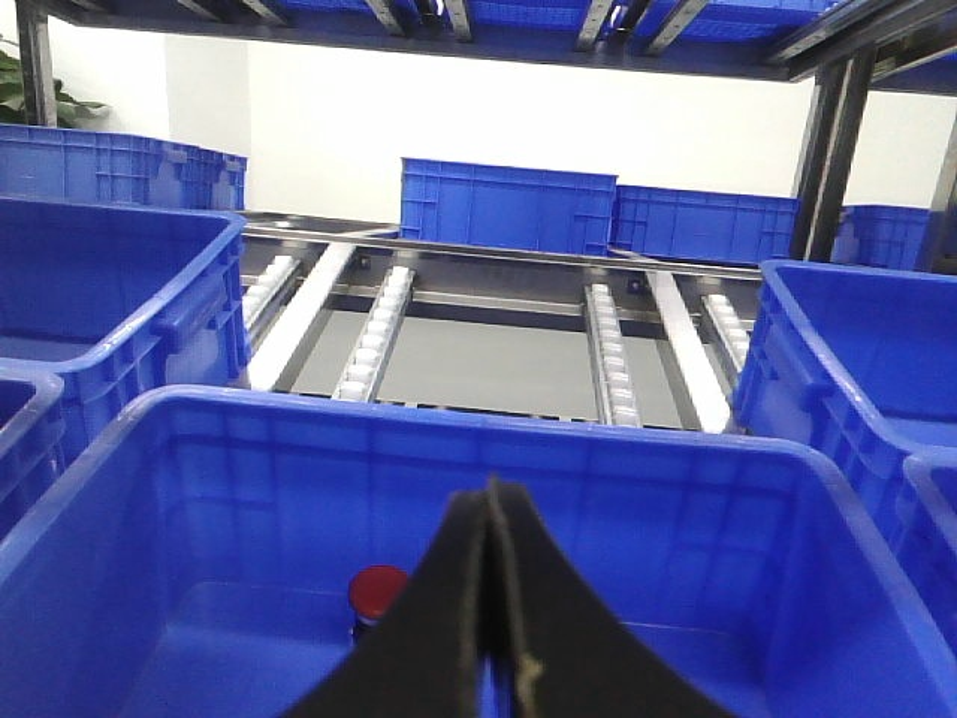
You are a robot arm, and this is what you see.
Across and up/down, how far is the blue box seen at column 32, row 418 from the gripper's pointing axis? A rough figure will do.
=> 263 mm to the left and 122 mm down.
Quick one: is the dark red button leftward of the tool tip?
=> Yes.
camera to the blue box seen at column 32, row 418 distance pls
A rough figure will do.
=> 433 mm.
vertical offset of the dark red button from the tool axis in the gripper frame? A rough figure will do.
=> 224 mm down.
